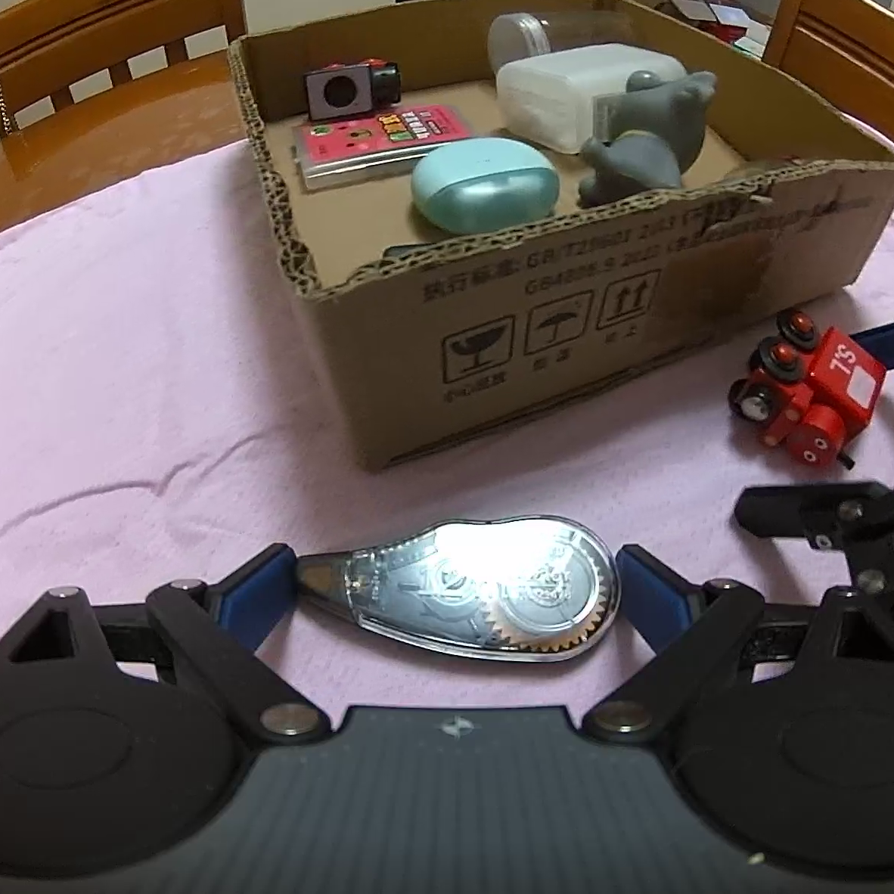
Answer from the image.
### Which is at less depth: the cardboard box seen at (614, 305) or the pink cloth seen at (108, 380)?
The cardboard box is nearer.

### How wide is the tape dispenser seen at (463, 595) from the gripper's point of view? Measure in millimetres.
Probably around 36 mm.

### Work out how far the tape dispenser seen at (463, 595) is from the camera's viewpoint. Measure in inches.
Estimated at 5.4 in.

